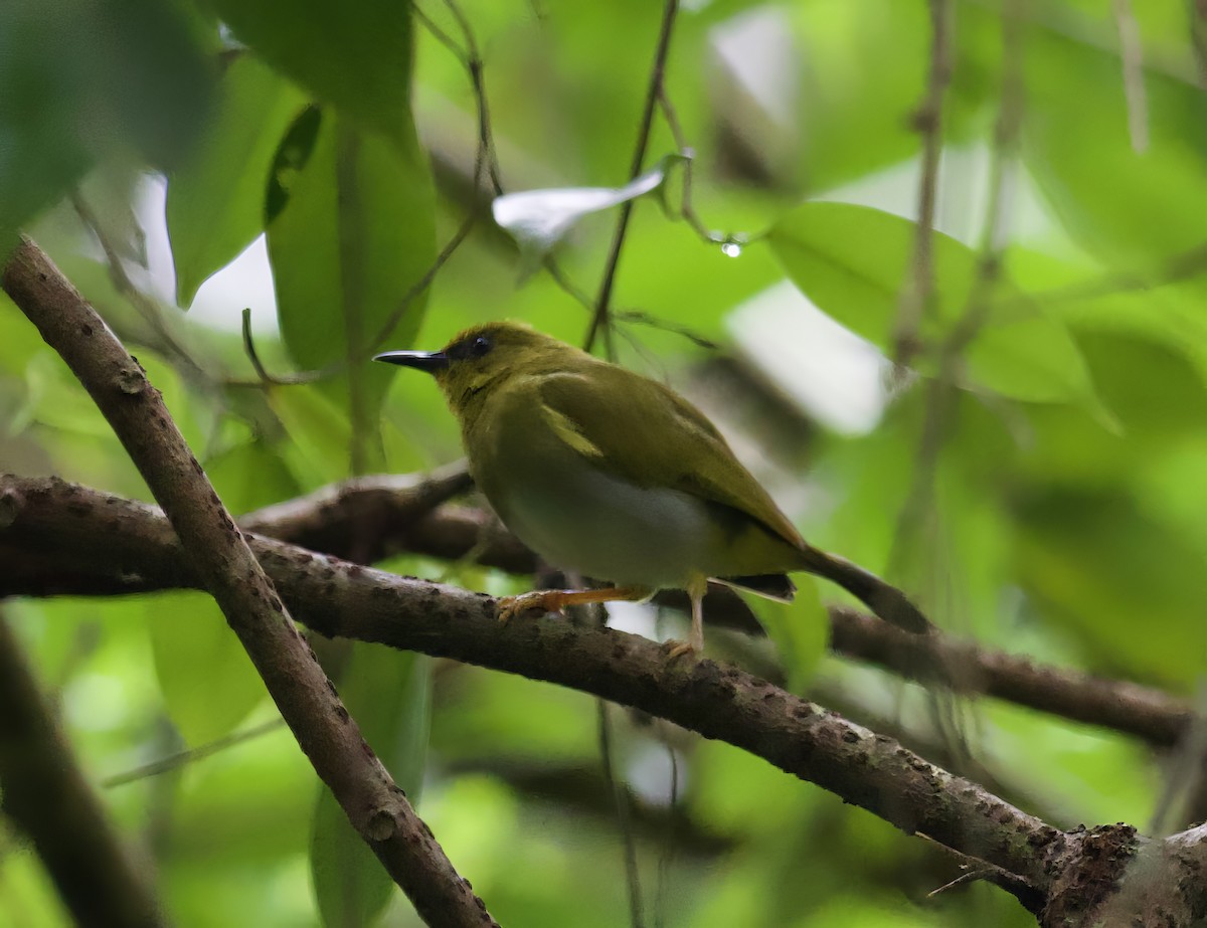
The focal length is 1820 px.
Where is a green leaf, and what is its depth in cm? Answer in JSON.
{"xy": [871, 290], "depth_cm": 32.1}
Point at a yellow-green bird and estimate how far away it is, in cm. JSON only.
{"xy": [622, 482], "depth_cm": 35.0}
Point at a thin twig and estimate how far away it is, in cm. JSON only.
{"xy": [192, 754], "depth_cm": 32.9}
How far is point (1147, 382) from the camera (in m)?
0.338
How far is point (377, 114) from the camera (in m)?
0.239
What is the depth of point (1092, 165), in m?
0.334
